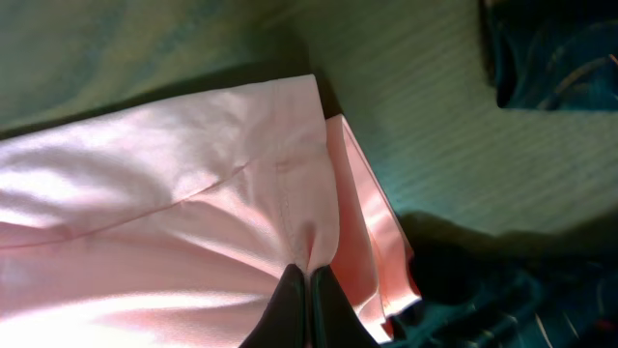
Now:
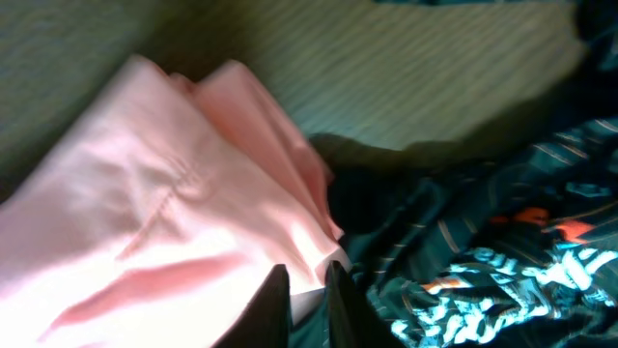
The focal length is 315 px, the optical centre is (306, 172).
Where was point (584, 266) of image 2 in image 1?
out of view
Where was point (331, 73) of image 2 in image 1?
[443, 160]
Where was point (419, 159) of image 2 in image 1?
[515, 246]
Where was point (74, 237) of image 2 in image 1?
[192, 272]
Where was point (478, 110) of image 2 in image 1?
[586, 208]
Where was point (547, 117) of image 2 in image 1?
out of view
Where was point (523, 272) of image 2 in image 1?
out of view
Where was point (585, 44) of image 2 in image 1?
out of view
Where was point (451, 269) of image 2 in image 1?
out of view
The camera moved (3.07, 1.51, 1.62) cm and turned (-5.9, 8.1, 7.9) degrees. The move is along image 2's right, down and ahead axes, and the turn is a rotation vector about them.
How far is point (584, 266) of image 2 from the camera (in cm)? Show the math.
Same point in image 1: out of view, so can't triangulate
Estimated depth ≈ 23.0 cm
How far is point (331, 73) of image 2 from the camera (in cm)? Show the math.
Same point in image 1: (443, 160)
Lens distortion: small
With the camera's turn undone = (443, 160) rotated by (5.9, -8.1, -7.9) degrees = (389, 114)
Parallax in x = 389 - 331 = 58 px
Pixels from centre = 389 - 306 = 83 px
Depth = (focal length × move right - pixels from centre × move ahead) / parallax = (315 × 3.07 - 83 × 1.62) / 58 = (967.05 - 134.46) / 58 = 832.59 / 58 = 14.4 cm
